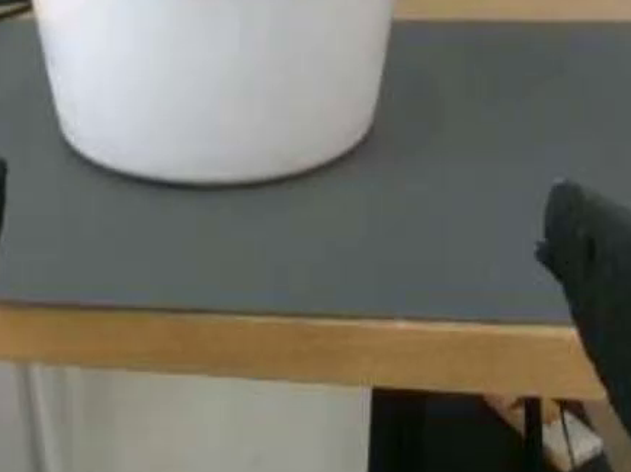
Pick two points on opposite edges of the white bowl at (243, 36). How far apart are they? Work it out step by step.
True size ≈ 18.7 cm
Edges: (42, 41), (386, 33)
Size in pixels = √((386 - 42)² + (41 - 33)²) = 344 px
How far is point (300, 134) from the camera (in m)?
0.37
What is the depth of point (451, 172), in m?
0.39
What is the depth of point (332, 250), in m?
0.33
